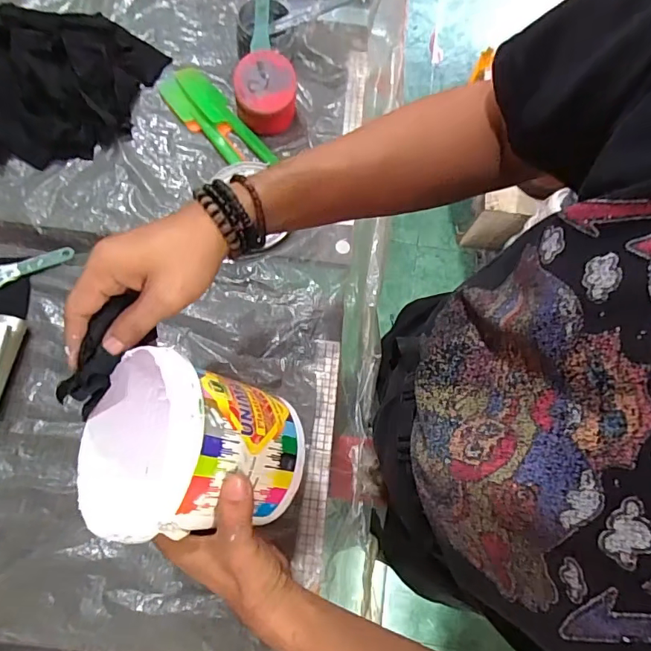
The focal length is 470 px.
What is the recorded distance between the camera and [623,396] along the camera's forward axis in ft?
0.726

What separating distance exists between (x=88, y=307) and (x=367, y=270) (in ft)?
1.441

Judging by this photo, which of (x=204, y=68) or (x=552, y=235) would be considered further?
(x=204, y=68)

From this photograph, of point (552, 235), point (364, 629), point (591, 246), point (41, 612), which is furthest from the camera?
point (41, 612)

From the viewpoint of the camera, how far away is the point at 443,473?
0.306 m

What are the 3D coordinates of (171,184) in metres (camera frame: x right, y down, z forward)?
(-0.233, -0.211, 0.688)

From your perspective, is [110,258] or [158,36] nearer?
[110,258]

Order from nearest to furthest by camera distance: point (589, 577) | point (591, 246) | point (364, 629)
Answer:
point (589, 577) → point (591, 246) → point (364, 629)

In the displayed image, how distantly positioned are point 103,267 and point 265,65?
501 mm

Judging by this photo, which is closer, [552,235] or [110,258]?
[552,235]

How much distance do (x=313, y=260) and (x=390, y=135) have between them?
1.032ft

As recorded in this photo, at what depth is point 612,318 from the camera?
22.4 cm

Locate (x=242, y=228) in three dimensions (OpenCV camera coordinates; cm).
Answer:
(-6.1, -7.1, 33.7)

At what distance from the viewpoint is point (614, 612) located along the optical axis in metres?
0.197

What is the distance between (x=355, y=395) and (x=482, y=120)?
1.235 ft

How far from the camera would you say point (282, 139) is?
736 millimetres

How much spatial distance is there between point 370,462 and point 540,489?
370 mm

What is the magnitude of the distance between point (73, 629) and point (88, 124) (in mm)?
668

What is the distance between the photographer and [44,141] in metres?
0.670

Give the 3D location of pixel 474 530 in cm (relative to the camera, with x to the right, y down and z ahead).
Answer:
(8.8, 12.4, 28.6)

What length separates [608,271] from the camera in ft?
0.751

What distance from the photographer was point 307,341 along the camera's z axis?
62.7 cm

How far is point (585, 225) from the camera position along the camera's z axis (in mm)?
248
